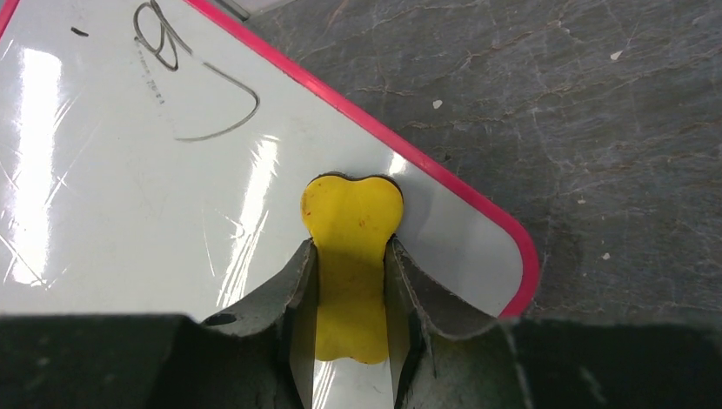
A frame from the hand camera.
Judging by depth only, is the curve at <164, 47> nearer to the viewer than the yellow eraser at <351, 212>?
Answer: No.
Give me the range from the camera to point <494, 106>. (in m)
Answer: That's 0.214m.
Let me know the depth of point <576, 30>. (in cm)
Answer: About 19.5cm.
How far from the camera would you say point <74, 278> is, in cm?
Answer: Approximately 18.5cm.
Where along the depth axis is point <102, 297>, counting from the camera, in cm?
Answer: I'd say 18.2cm.
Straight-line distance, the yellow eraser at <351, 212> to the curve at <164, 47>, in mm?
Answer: Looks like 118mm.
